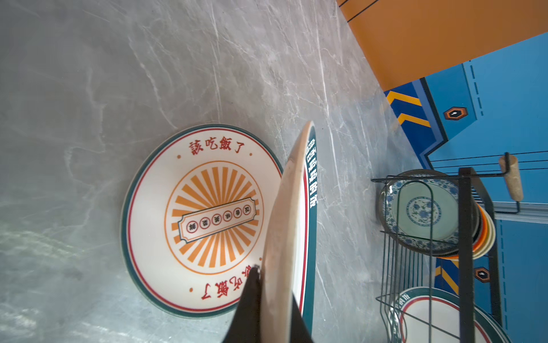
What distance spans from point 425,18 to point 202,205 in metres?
0.521

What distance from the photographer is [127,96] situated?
17.2 centimetres

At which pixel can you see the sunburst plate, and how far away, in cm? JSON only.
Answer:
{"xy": [193, 208], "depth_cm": 19.4}

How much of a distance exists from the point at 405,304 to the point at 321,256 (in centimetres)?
28.1

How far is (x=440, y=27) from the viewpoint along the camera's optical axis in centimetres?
37.7

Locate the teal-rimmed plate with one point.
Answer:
(284, 237)

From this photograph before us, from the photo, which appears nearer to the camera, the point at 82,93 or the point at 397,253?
the point at 82,93

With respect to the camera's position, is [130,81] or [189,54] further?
[189,54]

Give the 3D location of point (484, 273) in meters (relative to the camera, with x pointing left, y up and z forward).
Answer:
(-0.721, -0.325, 0.636)

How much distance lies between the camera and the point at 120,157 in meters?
0.167

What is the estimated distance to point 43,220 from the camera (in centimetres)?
13.8

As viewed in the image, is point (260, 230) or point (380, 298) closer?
point (260, 230)

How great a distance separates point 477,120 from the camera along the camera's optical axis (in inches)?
19.24

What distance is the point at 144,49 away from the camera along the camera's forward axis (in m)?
0.182

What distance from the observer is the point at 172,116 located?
0.193 m

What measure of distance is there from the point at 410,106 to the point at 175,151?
616mm

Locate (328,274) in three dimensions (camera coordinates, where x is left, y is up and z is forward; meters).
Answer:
(-0.104, -0.167, 0.322)

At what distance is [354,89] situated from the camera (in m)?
0.412
